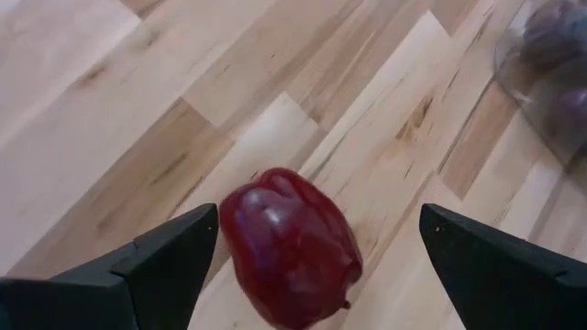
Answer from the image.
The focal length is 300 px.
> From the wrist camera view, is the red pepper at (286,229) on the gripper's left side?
Yes.
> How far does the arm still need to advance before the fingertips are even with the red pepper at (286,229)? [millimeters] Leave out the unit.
30
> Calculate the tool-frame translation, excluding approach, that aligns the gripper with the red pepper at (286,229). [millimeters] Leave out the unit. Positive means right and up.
(-15, -23)
